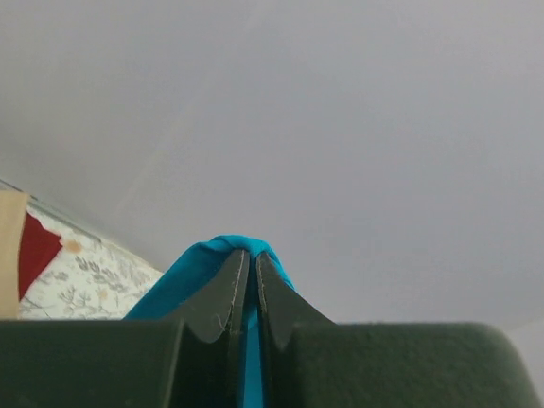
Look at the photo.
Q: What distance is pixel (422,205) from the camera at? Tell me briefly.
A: Pixel (422,205) is at a depth of 63.6 centimetres.
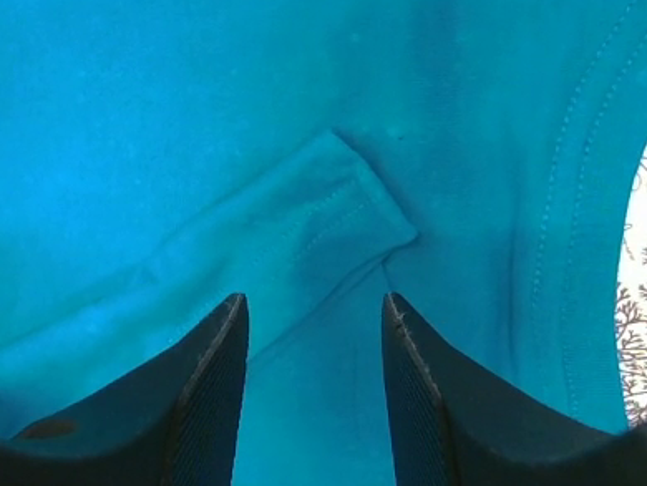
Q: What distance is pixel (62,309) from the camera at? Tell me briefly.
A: Pixel (62,309) is at a depth of 22.7 centimetres.
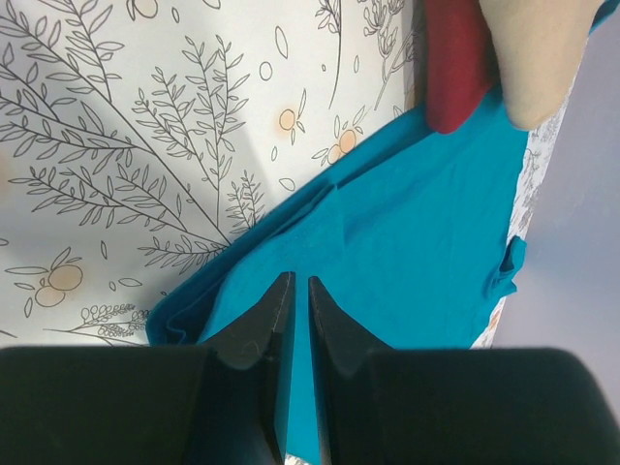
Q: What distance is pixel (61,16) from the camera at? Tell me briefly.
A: Pixel (61,16) is at a depth of 9.0 centimetres.
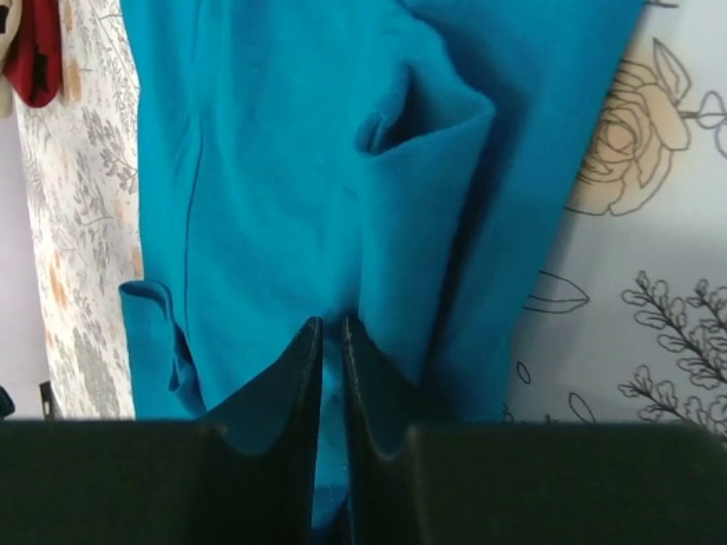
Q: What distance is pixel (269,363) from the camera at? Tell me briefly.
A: Pixel (269,363) is at a depth of 17.5 centimetres.
